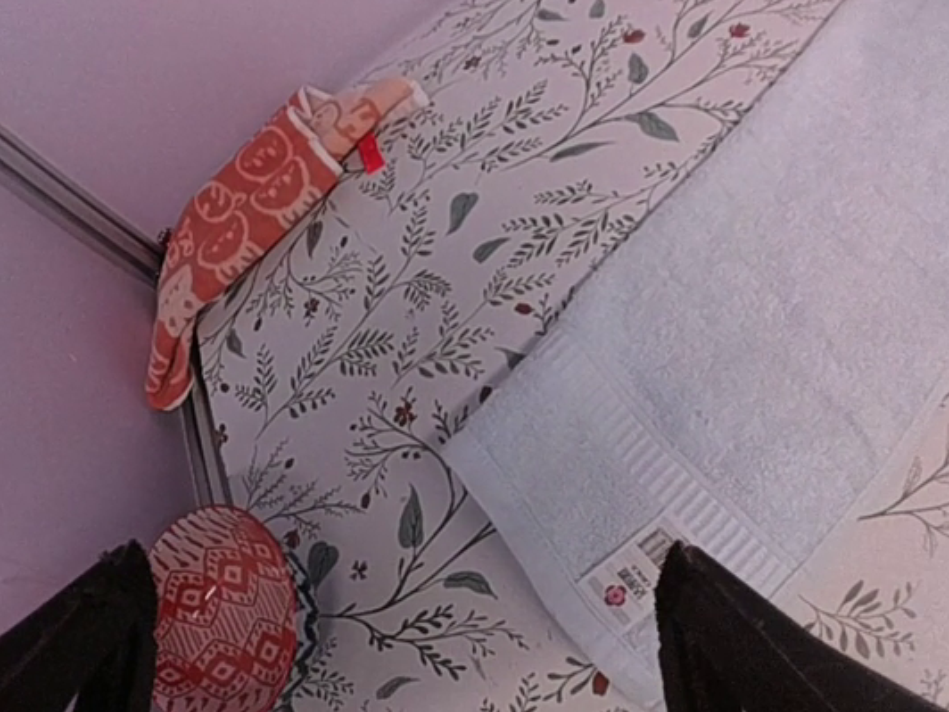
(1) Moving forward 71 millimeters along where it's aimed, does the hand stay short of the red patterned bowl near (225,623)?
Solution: yes
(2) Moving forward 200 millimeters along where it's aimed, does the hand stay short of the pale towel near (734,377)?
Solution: no
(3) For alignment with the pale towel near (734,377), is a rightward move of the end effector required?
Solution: yes
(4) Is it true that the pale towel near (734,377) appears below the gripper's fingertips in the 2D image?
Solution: no
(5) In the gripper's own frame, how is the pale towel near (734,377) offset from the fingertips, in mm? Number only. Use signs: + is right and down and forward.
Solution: (+146, +56, +138)
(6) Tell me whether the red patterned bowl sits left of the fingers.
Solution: yes
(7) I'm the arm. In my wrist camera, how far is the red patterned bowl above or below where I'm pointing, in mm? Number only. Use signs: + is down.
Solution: +211
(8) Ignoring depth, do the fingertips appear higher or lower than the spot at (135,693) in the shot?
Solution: higher
